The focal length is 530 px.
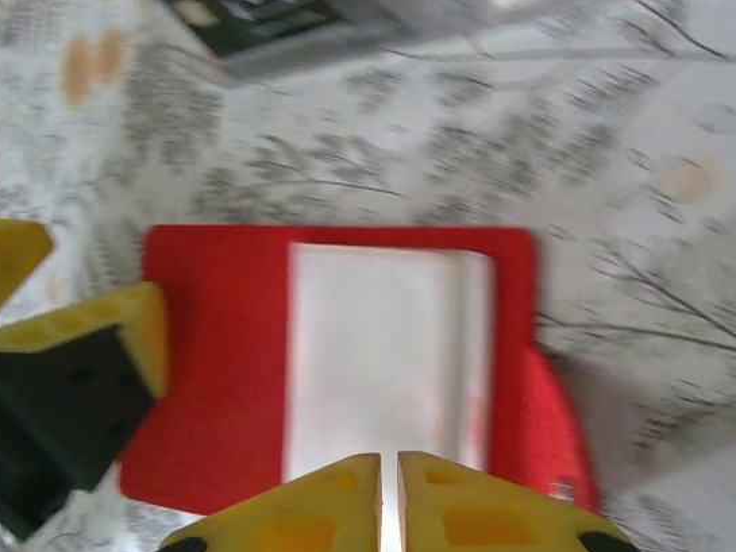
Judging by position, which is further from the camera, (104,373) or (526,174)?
(104,373)

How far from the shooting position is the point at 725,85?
0.104m

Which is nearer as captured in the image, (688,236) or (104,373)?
(688,236)

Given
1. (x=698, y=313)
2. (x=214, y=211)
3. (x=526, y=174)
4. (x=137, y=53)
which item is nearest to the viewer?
(x=698, y=313)

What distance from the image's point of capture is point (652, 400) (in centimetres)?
11.4

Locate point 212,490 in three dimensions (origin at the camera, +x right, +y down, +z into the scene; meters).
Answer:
(-0.057, 0.079, 0.194)

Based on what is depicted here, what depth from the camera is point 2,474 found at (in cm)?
15.4

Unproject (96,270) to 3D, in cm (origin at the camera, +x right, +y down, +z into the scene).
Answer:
(-14.8, -0.3, 29.0)

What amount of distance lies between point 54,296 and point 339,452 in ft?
0.821

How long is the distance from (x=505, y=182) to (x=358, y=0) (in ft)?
0.214

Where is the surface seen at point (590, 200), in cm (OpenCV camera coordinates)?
(5.2, -1.8, 12.2)

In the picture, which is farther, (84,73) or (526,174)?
(84,73)

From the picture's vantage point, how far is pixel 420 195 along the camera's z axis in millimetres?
153

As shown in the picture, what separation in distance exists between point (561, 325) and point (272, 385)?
4.03 inches

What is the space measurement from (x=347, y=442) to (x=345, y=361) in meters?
0.025

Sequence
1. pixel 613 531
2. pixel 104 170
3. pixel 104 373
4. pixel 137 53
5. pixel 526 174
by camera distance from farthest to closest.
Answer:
pixel 104 170 > pixel 137 53 > pixel 104 373 > pixel 526 174 > pixel 613 531

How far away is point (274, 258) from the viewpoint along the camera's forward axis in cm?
18.8

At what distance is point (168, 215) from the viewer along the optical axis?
0.793 feet

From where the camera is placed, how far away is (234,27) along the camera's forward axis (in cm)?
17.6

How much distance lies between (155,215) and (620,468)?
217mm

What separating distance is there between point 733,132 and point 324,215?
0.380 ft

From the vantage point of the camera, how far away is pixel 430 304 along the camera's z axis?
5.52 inches

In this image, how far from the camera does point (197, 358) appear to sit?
0.203 m
